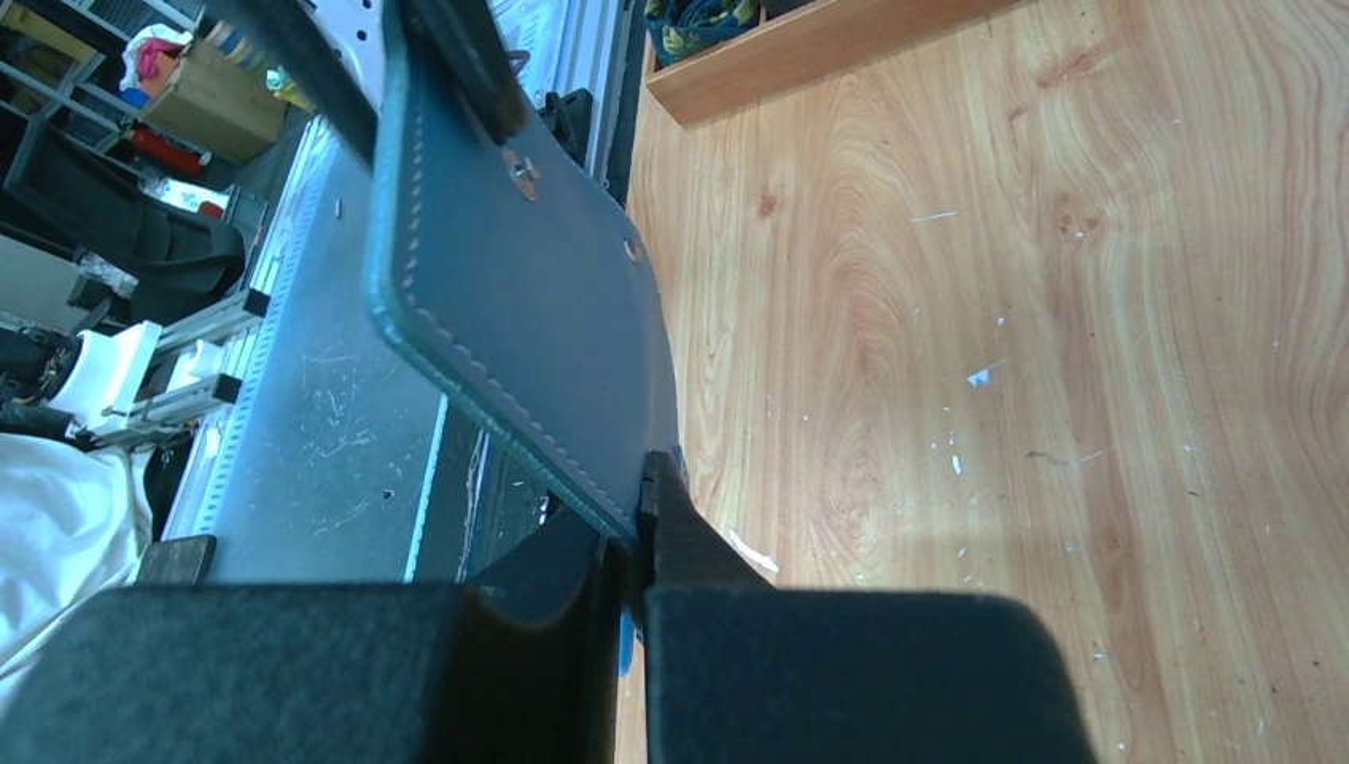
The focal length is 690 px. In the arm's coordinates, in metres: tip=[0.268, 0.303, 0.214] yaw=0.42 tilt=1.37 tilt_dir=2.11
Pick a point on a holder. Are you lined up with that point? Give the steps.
Holder: pixel (509, 287)
Going straight down, the gripper lands at: (886, 599)
Offset right in the image ≈ 0.025 m (measured parallel to the ground, though from here the point appears left of the landing spot)
Offset up in the image ≈ -0.002 m
Image right, in the arm's axes = (cos(yaw), sin(yaw)) = (cos(0.42), sin(0.42)) = (0.913, 0.408)
Image up, in the arm's axes = (-sin(yaw), cos(yaw)) = (-0.408, 0.913)
Move = offset right × image right + offset up × image up = 0.025 × (0.913, 0.408) + (-0.002) × (-0.408, 0.913) = (0.024, 0.008) m
New position = tip + move = (0.268, 0.303) + (0.024, 0.008) = (0.292, 0.311) m
Length of the move = √(0.024² + 0.008²) = 0.025 m
Lined up (within 0.02 m)? 0.025 ≥ 0.02, so no
